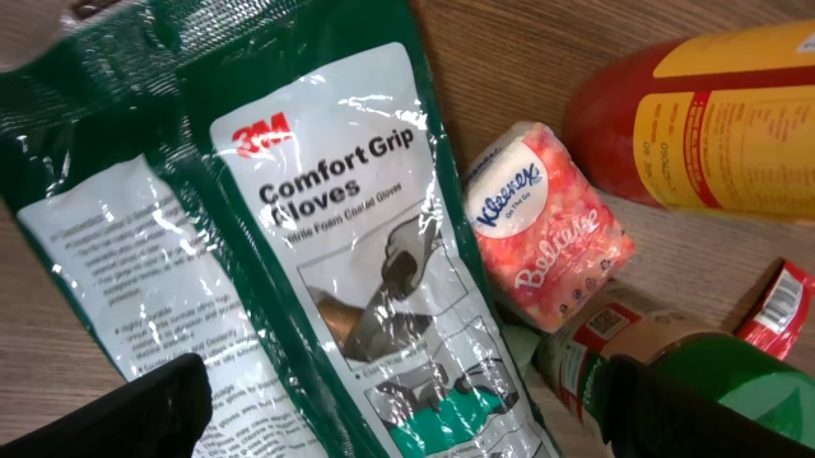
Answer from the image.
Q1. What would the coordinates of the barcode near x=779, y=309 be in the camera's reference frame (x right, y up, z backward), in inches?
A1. (8.0, -1.7, -8.8)

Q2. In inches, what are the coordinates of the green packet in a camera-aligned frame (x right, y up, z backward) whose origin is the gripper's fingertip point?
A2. (-2.0, 1.7, -1.0)

